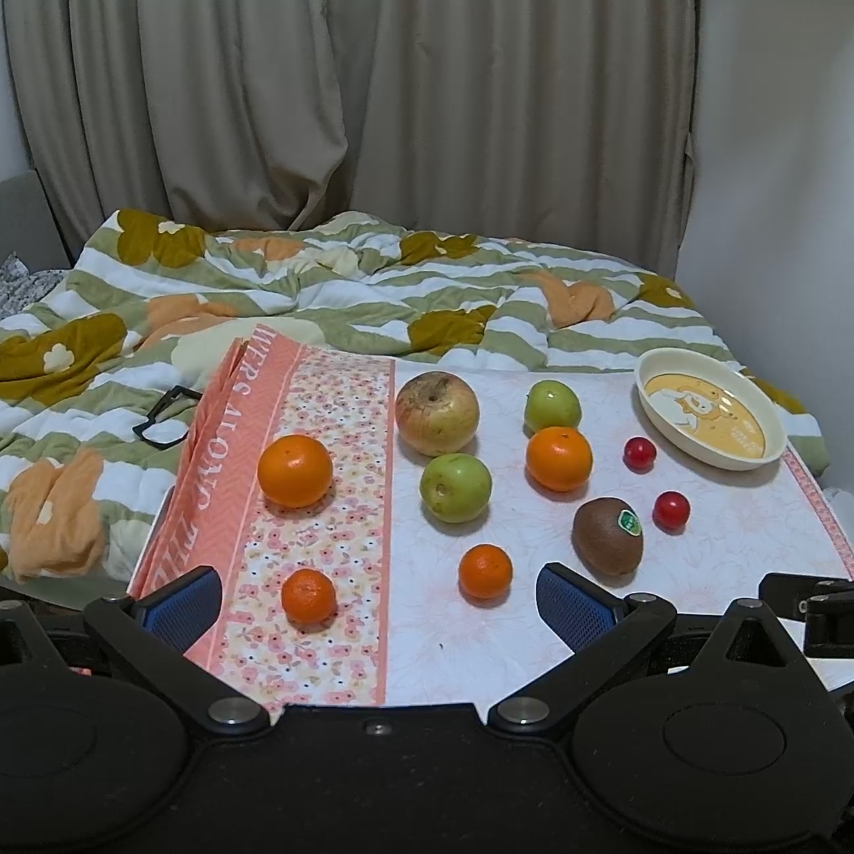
Q1. Please check if the small orange mandarin at pixel <486, 570>'s width goes beyond 0.02m. Yes or no?
A1. yes

Q2. How far from the camera would you say the small orange mandarin at pixel <486, 570> is?
A2. 0.311m

